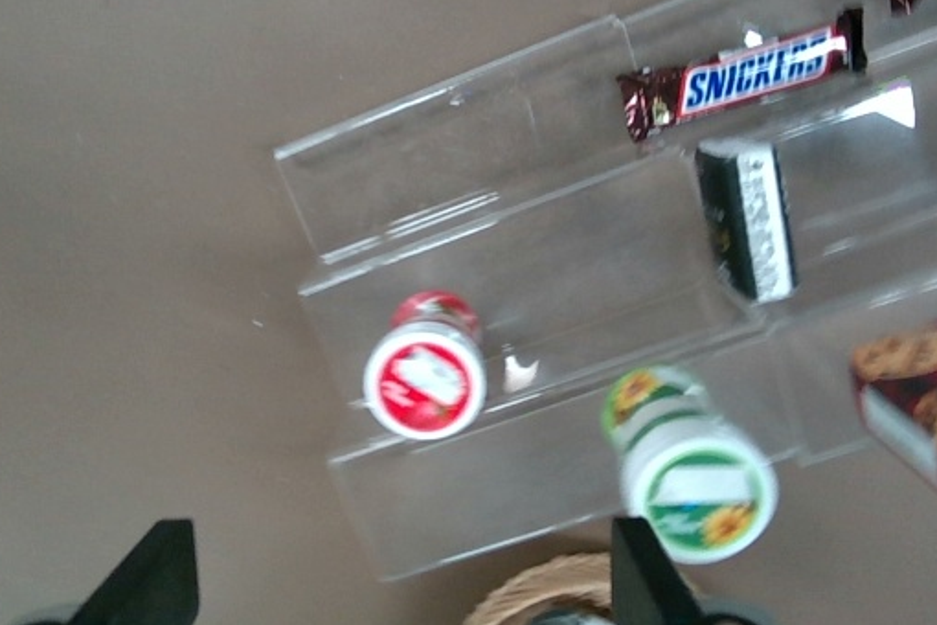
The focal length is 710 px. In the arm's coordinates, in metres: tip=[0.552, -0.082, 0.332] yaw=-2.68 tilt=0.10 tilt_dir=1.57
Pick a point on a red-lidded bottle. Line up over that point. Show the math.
Red-lidded bottle: at (427, 372)
Where the gripper would land: (461, 249)
Offset right in the picture ~ -0.010 m
Offset up in the picture ~ -0.027 m
Picture right, in the arm's axes = (cos(yaw), sin(yaw)) = (cos(-2.68), sin(-2.68)) = (-0.895, -0.445)
Picture up, in the arm's axes = (-sin(yaw), cos(yaw)) = (0.445, -0.895)
Move = offset right * picture right + offset up * picture up = -0.010 * (-0.895, -0.445) + (-0.027) * (0.445, -0.895) = (-0.003, 0.029) m
Goal = tip + move = (0.552, -0.082) + (-0.003, 0.029) = (0.549, -0.053) m
Length of the move = sqrt((-0.003)**2 + 0.029**2) = 0.029 m
Already lined up (within 0.02 m)? 0.029 >= 0.02, so no
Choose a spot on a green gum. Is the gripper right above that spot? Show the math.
Green gum: at (693, 473)
Where the gripper would land: (461, 249)
Offset right in the picture ~ 0.096 m
Offset up in the picture ~ -0.048 m
Picture right, in the arm's axes = (cos(yaw), sin(yaw)) = (cos(-2.68), sin(-2.68)) = (-0.895, -0.445)
Picture up, in the arm's axes = (-sin(yaw), cos(yaw)) = (0.445, -0.895)
Move = offset right * picture right + offset up * picture up = 0.096 * (-0.895, -0.445) + (-0.048) * (0.445, -0.895) = (-0.107, 0.000) m
Goal = tip + move = (0.552, -0.082) + (-0.107, 0.000) = (0.445, -0.082) m
Length of the move = sqrt((-0.107)**2 + 0.000**2) = 0.107 m
Lined up (within 0.02 m)? 0.107 >= 0.02, so no
